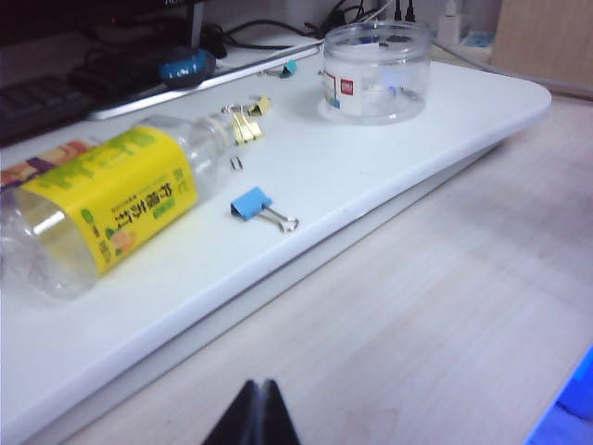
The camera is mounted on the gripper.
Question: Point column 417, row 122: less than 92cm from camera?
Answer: Yes.

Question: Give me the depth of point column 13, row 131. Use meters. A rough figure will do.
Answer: 0.40m, roughly.

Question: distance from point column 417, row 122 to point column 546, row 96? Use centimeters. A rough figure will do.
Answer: I'd say 13cm.

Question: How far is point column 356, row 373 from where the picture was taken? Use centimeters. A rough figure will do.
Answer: It's 25cm away.

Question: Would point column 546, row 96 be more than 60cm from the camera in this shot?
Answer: No.

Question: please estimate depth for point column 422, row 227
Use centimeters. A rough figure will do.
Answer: Approximately 35cm.

